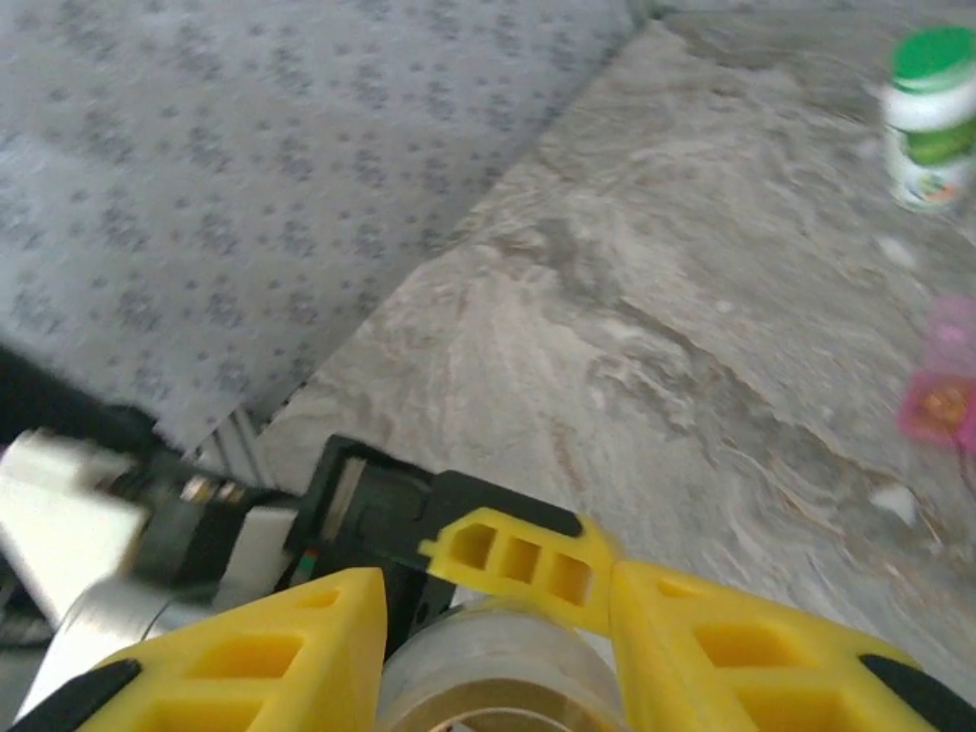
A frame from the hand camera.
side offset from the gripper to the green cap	Right 0.25 meters
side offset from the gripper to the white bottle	Right 0.25 meters
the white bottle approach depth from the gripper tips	0.30 meters
